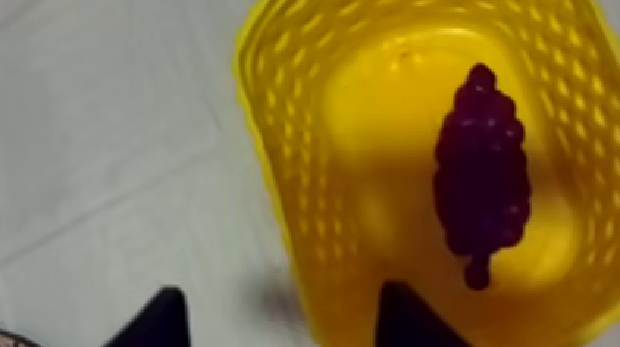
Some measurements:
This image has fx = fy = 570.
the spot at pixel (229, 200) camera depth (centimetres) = 37.4
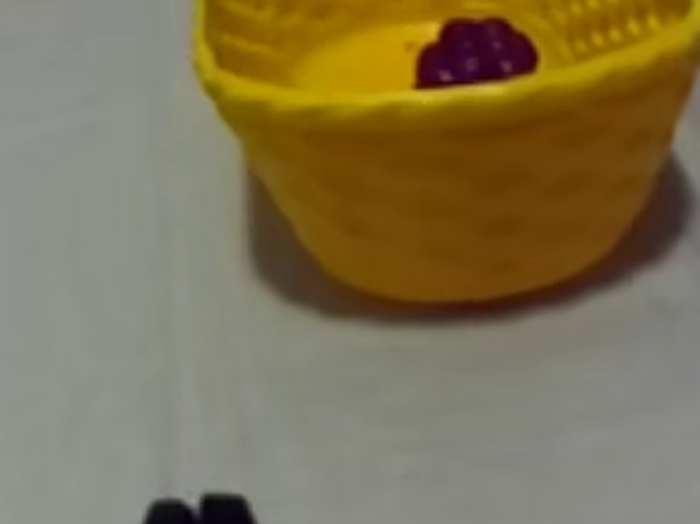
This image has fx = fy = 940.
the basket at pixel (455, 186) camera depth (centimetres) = 28.8
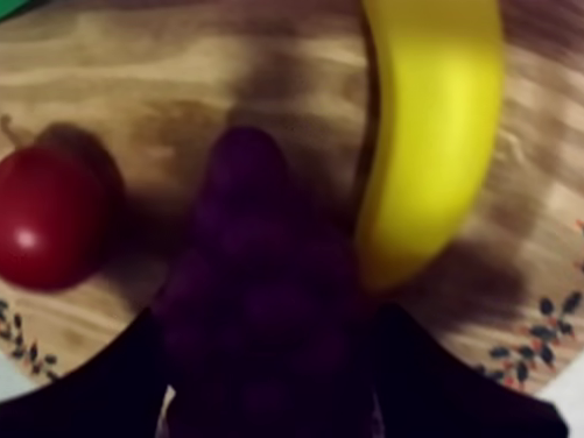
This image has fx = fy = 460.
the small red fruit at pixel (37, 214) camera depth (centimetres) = 10.8
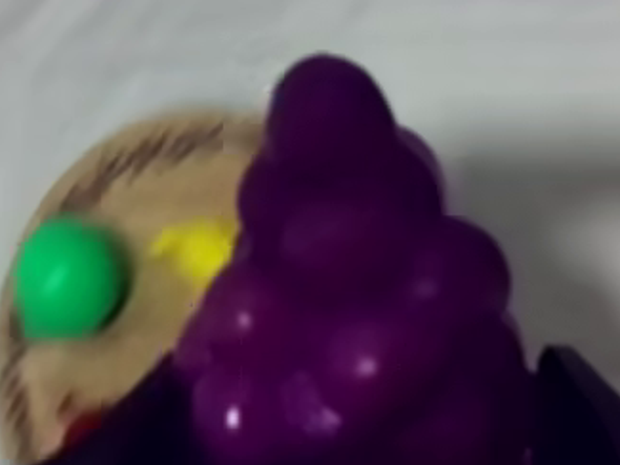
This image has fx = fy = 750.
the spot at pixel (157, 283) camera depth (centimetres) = 42.5
